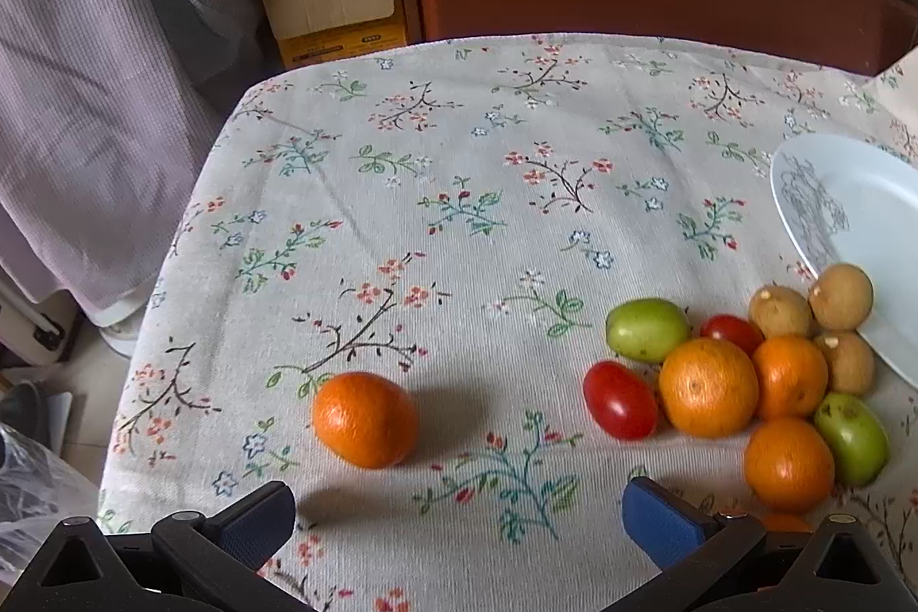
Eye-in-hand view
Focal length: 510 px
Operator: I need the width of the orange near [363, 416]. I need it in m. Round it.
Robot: 0.03 m
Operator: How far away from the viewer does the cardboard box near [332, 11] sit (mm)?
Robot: 374 mm
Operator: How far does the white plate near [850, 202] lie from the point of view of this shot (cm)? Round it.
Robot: 22 cm
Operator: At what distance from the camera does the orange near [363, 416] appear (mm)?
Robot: 146 mm
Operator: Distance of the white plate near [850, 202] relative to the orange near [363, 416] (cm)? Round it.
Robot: 29 cm
